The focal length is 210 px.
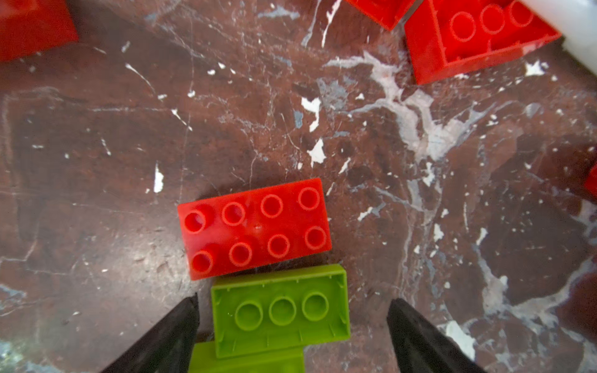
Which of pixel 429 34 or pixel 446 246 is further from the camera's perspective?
pixel 446 246

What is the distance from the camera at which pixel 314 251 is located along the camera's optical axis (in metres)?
0.10

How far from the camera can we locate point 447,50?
4.02 inches

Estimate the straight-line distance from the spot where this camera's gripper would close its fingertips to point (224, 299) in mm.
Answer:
30

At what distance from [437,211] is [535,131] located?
77 millimetres

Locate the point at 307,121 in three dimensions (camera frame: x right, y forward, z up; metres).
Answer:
(0.009, 0.114, 0.034)

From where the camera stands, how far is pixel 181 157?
0.11 meters

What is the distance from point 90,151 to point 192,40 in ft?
0.24

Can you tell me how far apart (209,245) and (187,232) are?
0.42 inches

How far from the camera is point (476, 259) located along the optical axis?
0.12m

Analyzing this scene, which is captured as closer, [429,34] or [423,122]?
[429,34]

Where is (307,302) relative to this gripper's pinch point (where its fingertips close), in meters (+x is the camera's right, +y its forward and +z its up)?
(0.010, 0.010, -0.003)

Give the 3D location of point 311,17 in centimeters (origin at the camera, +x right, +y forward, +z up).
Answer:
(1.1, 11.3, 8.6)

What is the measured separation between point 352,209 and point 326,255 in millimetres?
28

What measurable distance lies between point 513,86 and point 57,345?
0.28 m

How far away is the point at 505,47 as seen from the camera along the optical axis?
9.8 cm

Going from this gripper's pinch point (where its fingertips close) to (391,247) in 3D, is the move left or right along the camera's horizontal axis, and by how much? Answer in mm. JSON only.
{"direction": "right", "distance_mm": 58}

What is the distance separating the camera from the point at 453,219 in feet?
0.40

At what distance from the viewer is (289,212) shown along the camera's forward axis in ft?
0.31

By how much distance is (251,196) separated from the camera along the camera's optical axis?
3.63 inches

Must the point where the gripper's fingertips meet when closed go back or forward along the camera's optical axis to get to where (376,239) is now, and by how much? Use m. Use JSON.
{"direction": "forward", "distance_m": 0.024}

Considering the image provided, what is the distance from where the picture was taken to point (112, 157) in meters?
0.10

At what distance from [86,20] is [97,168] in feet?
0.22

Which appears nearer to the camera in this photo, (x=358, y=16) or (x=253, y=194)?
(x=253, y=194)

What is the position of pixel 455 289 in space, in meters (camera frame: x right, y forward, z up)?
(0.096, 0.123, -0.056)
